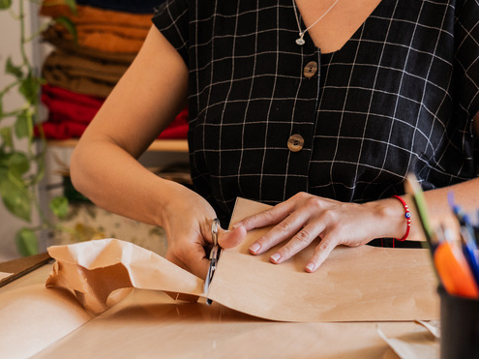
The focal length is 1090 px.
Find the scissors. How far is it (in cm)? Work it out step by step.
Location: (212, 258)
Opposite edges: (206, 303), (218, 218)
Span in pixels = √((218 - 206)² + (303 - 218)²) = 86 px
Actual span ≈ 10.8 cm
Distance = focal length · actual span / span in pixels = 1090 · 10.8 / 86 = 136.9 cm
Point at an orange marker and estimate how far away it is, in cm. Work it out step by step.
Location: (454, 272)
Opposite edges: (438, 246), (471, 297)
Span in pixels = √((471 - 438)² + (297 - 246)²) = 61 px
Actual span ≈ 4.7 cm
Distance = focal length · actual span / span in pixels = 1090 · 4.7 / 61 = 84.0 cm
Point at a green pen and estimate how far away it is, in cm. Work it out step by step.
Location: (420, 205)
Opposite edges: (409, 173), (432, 243)
Span in pixels = √((432 - 409)² + (243 - 173)²) = 74 px
Actual span ≈ 5.5 cm
Distance = focal length · actual span / span in pixels = 1090 · 5.5 / 74 = 81.0 cm
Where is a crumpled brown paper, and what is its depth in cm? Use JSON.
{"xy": [333, 282], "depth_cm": 133.2}
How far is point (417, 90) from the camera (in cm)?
174.7
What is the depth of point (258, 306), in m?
1.26
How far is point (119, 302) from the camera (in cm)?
137.5
